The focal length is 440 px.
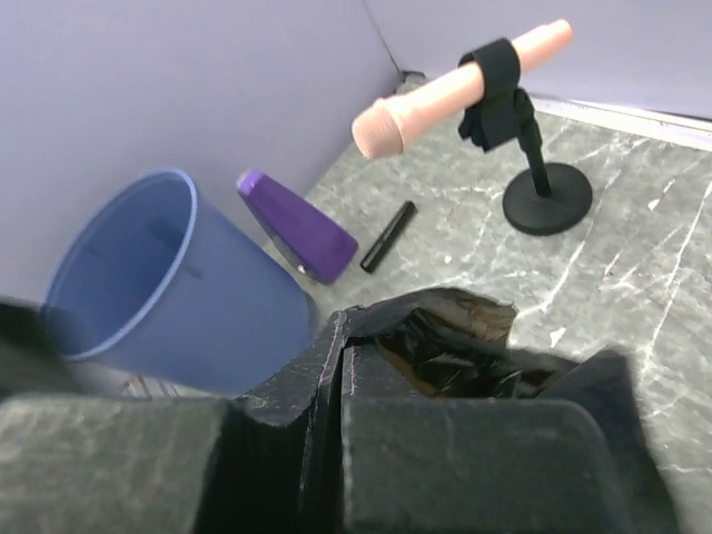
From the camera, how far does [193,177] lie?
0.708m

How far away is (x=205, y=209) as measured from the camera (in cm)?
47.2

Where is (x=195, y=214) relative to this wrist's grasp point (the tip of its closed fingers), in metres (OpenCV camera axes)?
(-0.170, -0.071, 0.302)

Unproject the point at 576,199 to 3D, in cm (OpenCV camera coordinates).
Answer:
(26.7, -8.2, 54.8)

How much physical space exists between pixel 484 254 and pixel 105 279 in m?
0.512

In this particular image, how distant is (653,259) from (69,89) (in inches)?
29.09

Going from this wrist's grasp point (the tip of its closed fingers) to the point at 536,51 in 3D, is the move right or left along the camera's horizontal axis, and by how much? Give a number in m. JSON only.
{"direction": "right", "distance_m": 0.166}

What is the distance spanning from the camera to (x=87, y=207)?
627mm

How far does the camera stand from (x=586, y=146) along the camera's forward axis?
1.937ft

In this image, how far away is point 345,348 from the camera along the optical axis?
0.106 meters

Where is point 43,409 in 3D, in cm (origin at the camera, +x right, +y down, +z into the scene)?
(-2.5, 1.1, 3.3)

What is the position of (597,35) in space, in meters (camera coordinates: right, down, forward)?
(0.290, -0.286, 0.538)

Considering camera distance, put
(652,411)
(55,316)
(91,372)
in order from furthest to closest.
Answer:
(91,372) > (55,316) > (652,411)

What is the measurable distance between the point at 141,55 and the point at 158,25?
0.046 metres

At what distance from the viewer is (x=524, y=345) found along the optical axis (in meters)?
0.504

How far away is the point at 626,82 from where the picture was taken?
56.9cm

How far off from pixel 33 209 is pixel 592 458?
72.9 centimetres

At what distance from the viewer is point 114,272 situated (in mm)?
595

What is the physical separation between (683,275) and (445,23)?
1.639ft

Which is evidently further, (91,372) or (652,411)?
(91,372)

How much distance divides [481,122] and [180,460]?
43.9 cm

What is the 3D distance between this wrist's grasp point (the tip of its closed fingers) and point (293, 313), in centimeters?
46.3

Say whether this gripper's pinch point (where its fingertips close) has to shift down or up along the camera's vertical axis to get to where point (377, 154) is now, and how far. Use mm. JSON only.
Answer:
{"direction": "up", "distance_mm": 116}

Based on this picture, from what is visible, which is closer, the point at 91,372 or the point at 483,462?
the point at 483,462

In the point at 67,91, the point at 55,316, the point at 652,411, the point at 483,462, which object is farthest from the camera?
the point at 67,91

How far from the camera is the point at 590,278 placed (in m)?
0.505

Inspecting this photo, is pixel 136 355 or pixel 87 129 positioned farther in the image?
pixel 87 129
